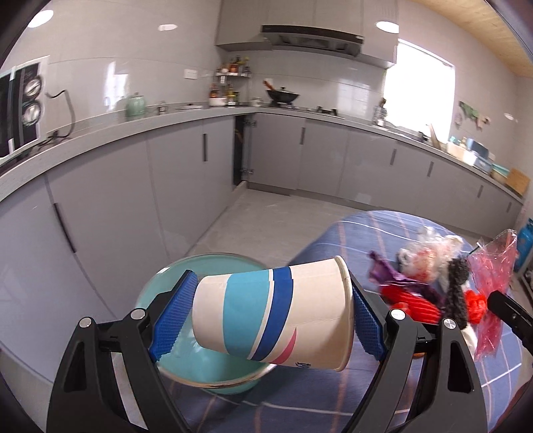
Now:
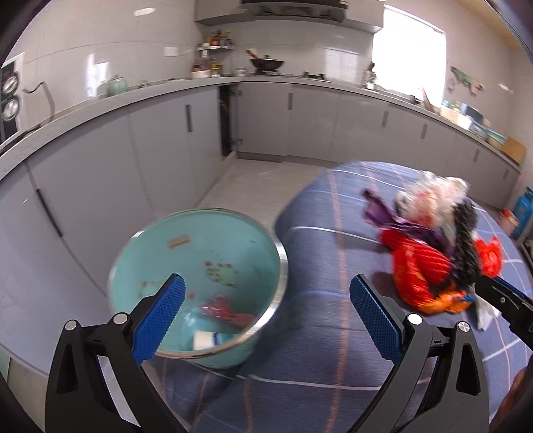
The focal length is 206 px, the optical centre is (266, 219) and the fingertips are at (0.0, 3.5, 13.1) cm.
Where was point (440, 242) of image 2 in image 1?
[434, 294]
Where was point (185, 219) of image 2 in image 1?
[202, 261]
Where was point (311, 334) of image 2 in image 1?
[317, 372]
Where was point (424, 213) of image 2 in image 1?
[421, 270]
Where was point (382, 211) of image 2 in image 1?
[385, 271]
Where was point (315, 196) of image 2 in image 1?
[325, 249]
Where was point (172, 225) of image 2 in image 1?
[193, 264]
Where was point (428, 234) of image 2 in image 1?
[424, 288]
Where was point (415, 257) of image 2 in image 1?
[410, 309]
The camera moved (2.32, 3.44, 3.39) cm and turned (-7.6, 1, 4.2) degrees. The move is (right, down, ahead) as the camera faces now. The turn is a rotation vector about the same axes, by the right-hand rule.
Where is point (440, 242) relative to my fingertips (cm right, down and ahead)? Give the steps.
In image 1: (434, 294)
Lens distortion: too large to triangulate
Estimated depth ≈ 20.6 cm
Right of the camera ≈ 23.8 cm
Down from the camera ≈ 3.2 cm
From the fingertips = (right, down, depth) - fingertips = (23.8, 3.2, 20.6) - (0.0, 3.5, 13.1) = (23.8, -0.3, 7.5) cm
If I closed now, would that point be between the fingertips? no
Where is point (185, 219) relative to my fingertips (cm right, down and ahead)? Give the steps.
In image 1: (202, 261)
Lens distortion: too large to triangulate
Estimated depth ≈ 31.0 cm
Right of the camera ≈ -12.9 cm
Down from the camera ≈ 0.0 cm
From the fingertips = (right, down, depth) - fingertips = (-12.9, 0.0, 31.0) - (0.0, 3.5, 13.1) = (-12.9, -3.5, 17.9) cm
If I closed now, would that point be between the fingertips? no
